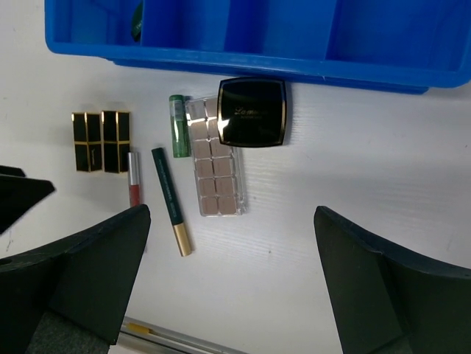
To bring the tool in line with the black square compact near [252, 110], nudge it right.
